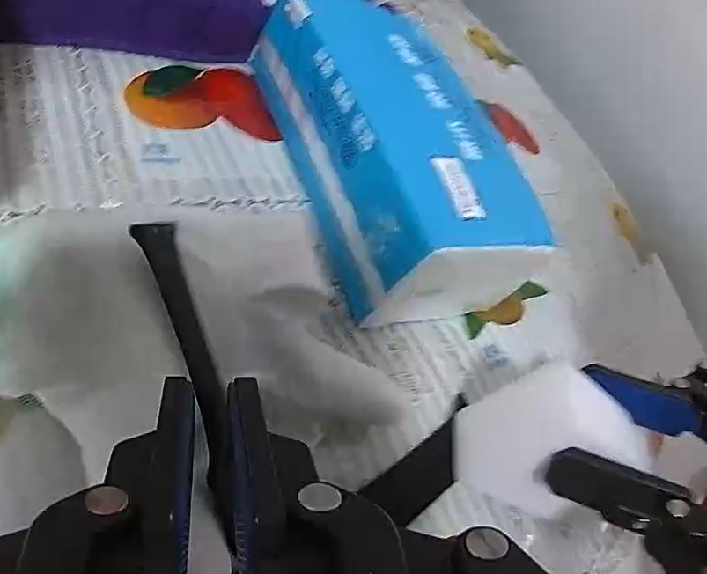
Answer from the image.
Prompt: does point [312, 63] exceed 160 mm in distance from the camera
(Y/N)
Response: Y

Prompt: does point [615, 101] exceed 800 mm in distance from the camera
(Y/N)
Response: N

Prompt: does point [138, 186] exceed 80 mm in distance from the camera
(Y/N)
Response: Y

